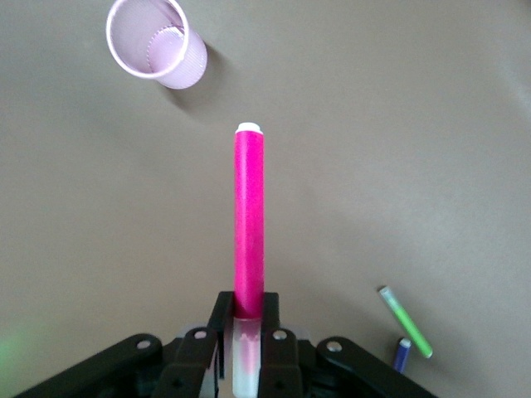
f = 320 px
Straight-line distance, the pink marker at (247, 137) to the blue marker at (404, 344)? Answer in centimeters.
47.2cm
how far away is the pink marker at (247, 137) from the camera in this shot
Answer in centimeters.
15.4cm
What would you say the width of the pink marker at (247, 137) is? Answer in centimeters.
1.3cm
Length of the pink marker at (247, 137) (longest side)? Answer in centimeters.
9.3cm
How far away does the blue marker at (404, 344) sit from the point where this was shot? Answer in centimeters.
49.0cm
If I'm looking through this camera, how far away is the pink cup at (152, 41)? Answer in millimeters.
421mm
